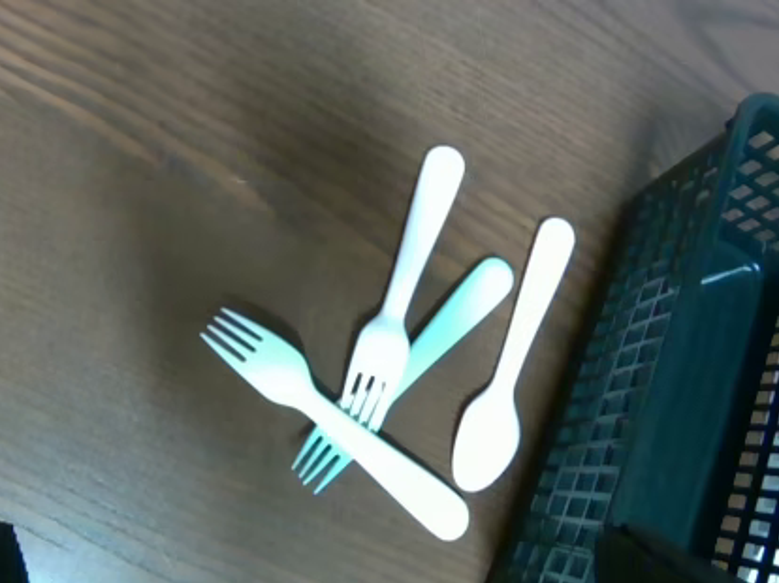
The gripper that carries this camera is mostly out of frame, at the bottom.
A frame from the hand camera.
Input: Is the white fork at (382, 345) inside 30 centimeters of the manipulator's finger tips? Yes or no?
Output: Yes.
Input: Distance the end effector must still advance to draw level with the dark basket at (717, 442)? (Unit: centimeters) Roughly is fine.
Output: 21 centimeters along the approach axis.
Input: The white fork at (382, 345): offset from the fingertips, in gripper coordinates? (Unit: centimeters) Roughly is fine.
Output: You'd move 4 centimeters right, 6 centimeters down and 19 centimeters forward.
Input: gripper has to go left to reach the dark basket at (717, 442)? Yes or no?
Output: No.
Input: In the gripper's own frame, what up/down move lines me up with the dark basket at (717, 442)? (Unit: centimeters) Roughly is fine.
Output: Move 13 centimeters down.
